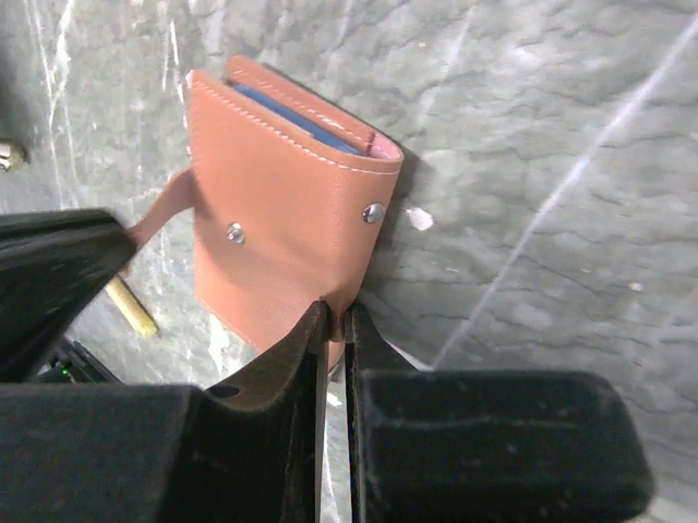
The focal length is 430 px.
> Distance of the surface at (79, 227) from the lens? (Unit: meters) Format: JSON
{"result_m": 0.127}
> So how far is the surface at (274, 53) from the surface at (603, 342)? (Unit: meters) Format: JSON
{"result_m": 0.127}
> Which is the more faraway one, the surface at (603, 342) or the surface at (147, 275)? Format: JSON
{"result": "surface at (147, 275)"}
